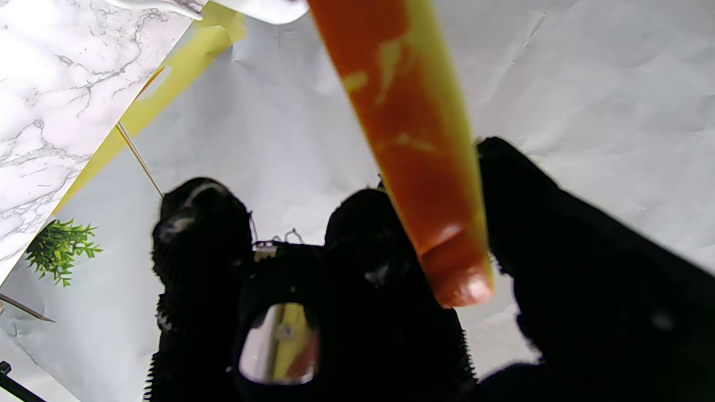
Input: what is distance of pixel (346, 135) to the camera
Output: 69.9 cm.
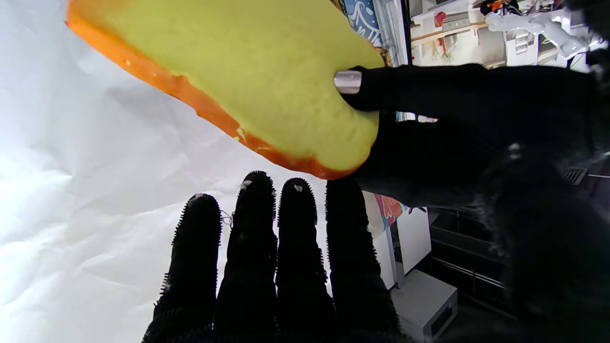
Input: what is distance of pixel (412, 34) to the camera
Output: 225.0 cm.
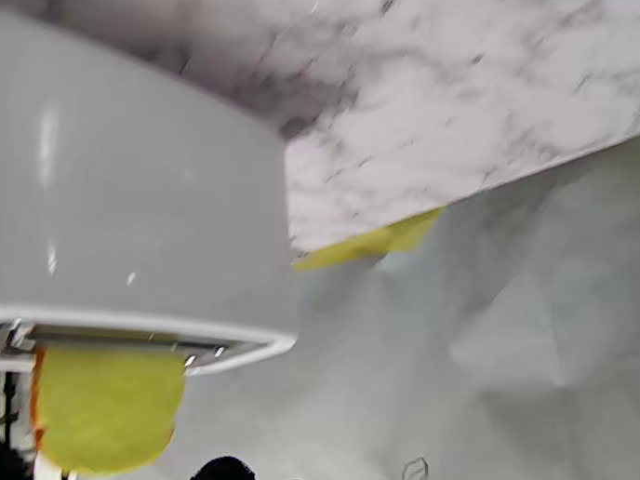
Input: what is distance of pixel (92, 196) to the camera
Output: 23.3 cm.
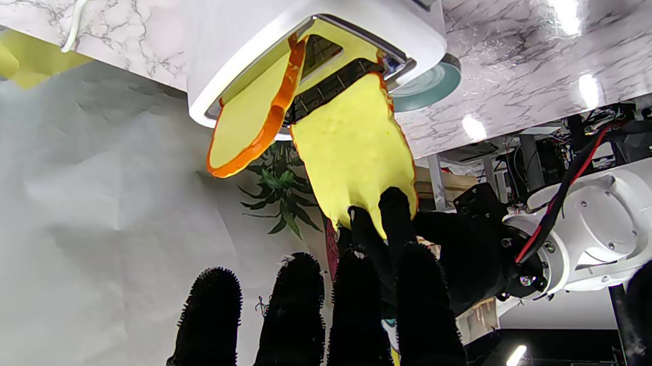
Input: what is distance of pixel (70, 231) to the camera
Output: 72.3 cm.
